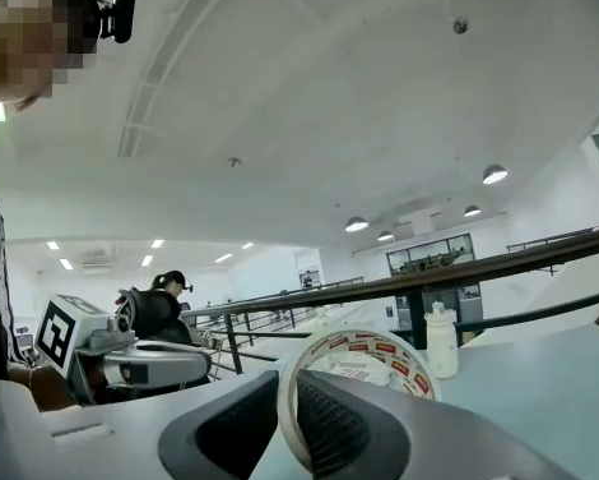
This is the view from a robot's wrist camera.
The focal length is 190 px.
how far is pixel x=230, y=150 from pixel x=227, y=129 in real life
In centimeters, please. Around 44.8 cm, point to point.
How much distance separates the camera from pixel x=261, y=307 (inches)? Looks like 47.4 in.
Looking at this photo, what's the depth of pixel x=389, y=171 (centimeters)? Its depth is about 469.2 cm.
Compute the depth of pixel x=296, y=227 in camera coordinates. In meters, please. I'd say 5.021 m.
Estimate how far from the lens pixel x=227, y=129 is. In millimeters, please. 2756 mm, roughly.
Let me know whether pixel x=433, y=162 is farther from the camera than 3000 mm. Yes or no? Yes
